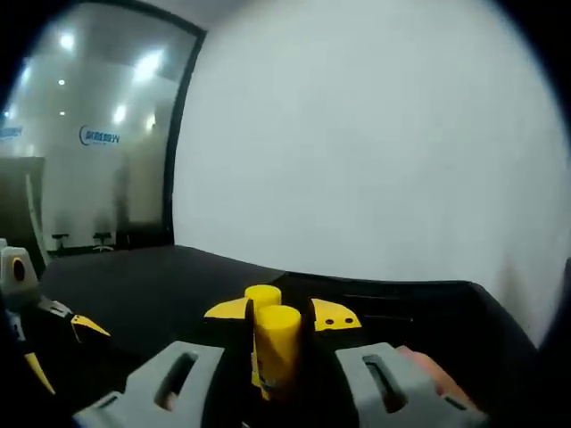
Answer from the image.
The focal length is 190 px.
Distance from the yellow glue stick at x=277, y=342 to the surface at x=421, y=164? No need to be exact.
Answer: Just about 452 millimetres.
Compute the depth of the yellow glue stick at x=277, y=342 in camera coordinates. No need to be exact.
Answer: It's 89 millimetres away.
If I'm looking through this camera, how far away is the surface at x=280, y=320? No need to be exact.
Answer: I'd estimate 96 millimetres.
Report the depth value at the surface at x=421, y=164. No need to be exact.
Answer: 343 millimetres.
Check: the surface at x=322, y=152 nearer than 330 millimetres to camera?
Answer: no
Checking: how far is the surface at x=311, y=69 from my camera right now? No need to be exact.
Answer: Close to 467 millimetres.
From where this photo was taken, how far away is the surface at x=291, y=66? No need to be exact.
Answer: It's roughly 502 millimetres from the lens.
